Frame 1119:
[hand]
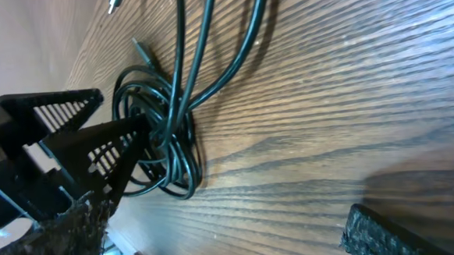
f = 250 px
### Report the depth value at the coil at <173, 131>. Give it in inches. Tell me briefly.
About 6.7in.

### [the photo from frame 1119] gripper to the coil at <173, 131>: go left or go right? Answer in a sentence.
I'm going with left.

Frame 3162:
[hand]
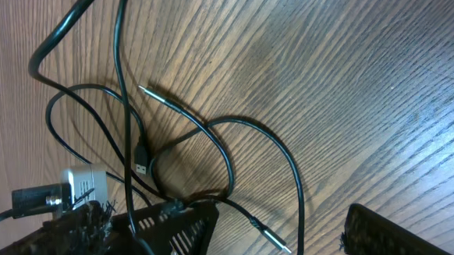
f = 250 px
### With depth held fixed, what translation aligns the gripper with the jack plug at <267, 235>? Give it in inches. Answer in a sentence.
Go 1.6in right and 5.9in down.

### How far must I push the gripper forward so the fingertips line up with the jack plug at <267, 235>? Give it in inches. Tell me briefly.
4.9in forward.

